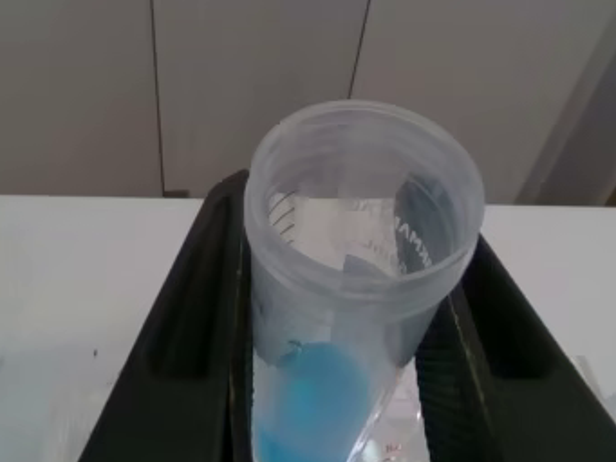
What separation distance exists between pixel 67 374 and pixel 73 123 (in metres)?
0.916

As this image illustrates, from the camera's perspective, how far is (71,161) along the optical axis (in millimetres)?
1174

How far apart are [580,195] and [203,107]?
0.842 m

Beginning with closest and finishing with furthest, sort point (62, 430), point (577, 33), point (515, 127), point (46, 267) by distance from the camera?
point (62, 430), point (46, 267), point (577, 33), point (515, 127)

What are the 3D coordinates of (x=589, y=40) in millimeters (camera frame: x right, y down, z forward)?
(408, -277, 865)

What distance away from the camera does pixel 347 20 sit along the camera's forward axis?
3.550 ft

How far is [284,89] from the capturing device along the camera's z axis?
118.6 cm

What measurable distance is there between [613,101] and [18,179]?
3.886 feet

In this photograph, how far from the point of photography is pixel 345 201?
4.32 inches

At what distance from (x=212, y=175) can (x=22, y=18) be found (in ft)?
1.759

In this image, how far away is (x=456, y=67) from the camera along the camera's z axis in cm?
102.1

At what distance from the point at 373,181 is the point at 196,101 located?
1136 millimetres

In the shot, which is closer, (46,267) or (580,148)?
(46,267)

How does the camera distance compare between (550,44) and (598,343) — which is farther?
(550,44)

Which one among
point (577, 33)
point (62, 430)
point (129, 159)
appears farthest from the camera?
point (129, 159)

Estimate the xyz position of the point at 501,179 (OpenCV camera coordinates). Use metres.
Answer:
(0.349, -0.094, 1.085)

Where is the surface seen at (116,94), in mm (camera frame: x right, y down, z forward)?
(-375, -266, 1112)

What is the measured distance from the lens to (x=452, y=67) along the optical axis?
102.3 cm

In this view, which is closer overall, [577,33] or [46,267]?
[46,267]

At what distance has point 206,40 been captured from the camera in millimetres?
1086

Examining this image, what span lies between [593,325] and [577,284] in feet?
0.104

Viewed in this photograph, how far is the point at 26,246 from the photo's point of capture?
0.358 m

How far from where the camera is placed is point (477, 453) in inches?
3.03
